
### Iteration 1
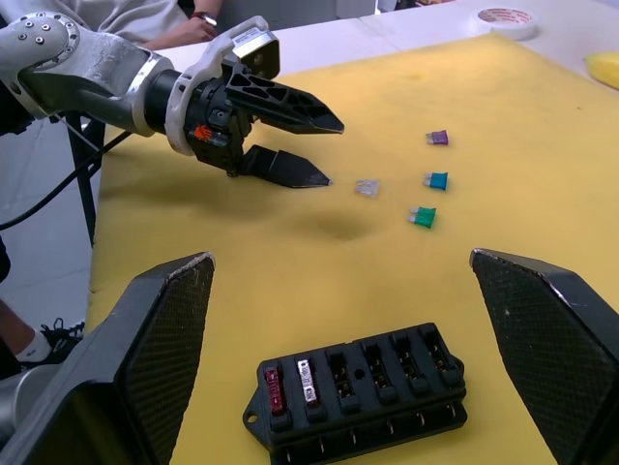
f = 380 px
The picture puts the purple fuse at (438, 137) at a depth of 0.347 m.
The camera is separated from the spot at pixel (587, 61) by 0.474 m.
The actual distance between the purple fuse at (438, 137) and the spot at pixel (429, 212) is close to 0.108 m.

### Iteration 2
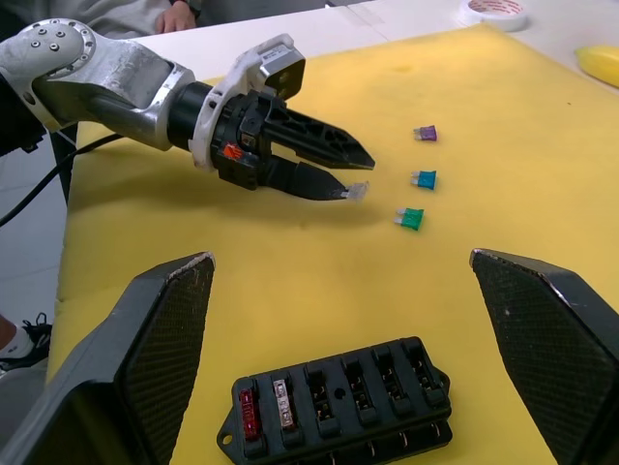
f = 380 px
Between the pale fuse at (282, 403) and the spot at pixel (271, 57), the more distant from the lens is the spot at pixel (271, 57).
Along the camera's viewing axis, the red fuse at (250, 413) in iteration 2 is 0.156 m out.
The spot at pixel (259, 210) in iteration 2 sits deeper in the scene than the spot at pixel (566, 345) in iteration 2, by 0.210 m.

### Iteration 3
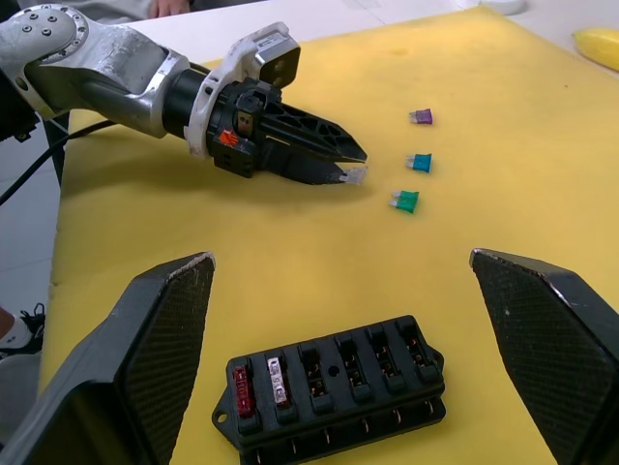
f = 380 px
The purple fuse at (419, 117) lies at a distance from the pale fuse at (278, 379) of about 0.260 m.
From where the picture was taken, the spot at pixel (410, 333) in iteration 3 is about 0.173 m away.
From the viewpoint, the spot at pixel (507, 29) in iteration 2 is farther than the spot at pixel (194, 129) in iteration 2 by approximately 0.300 m.
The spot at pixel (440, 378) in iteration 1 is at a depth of 0.167 m.
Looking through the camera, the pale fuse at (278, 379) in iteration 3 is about 0.158 m away.
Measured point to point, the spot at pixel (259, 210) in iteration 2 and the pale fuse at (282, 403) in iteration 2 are 0.149 m apart.
